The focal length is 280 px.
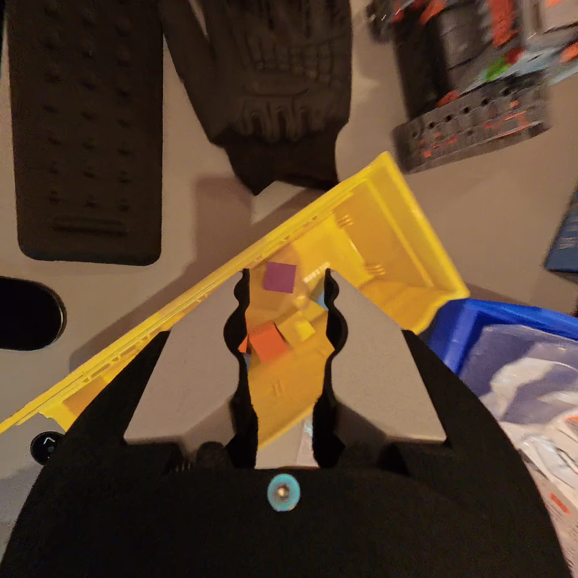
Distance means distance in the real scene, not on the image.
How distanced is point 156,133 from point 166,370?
23.2cm

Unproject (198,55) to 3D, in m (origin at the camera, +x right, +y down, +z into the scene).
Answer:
(-0.070, -0.180, 0.224)

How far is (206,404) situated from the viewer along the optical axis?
67mm

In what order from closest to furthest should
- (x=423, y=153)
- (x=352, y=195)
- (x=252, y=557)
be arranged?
(x=252, y=557) < (x=352, y=195) < (x=423, y=153)

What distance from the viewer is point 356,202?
0.221 metres

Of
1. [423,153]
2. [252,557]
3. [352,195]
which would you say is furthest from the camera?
[423,153]

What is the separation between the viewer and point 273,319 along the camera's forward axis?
0.883 ft

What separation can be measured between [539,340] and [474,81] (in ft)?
0.690

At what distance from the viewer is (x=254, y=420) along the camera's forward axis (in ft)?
0.650

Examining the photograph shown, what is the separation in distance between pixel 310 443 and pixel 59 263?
0.289 metres

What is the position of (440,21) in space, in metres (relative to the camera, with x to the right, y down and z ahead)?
(0.117, -0.205, 0.227)

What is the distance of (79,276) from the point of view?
0.245 metres

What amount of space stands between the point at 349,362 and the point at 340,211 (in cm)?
19.7

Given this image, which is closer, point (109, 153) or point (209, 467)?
point (209, 467)

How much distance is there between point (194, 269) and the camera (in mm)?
258

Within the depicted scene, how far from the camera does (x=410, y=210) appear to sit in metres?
0.176

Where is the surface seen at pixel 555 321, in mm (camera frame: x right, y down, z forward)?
(190, 24, 201)

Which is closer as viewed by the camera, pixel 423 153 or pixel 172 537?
pixel 172 537

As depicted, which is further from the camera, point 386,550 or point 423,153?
point 423,153

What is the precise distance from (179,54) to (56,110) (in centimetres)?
10.1

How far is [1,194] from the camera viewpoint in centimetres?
23.1

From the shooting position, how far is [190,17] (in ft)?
0.736

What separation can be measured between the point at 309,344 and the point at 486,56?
23.7 cm
